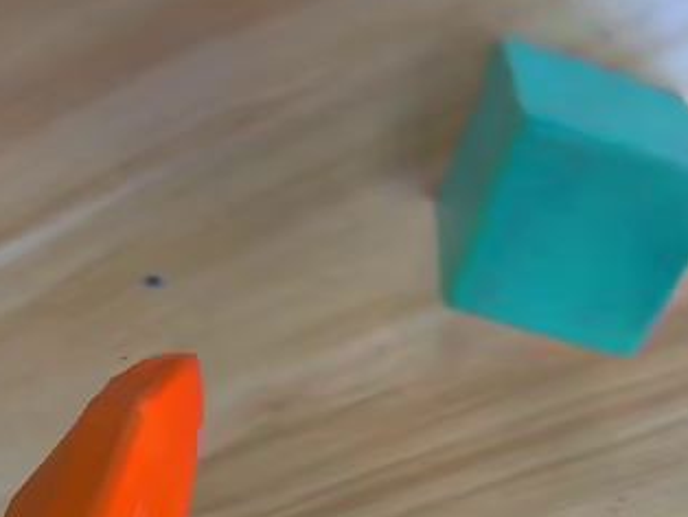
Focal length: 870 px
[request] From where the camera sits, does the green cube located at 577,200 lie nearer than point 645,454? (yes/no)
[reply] yes
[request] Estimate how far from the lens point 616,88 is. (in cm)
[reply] 16.5 centimeters
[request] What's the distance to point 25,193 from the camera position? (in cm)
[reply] 20.2 centimeters
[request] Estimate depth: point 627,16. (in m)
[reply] 0.170 meters
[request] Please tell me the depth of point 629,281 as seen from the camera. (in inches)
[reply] 6.0 inches
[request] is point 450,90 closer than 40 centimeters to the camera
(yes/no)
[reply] yes
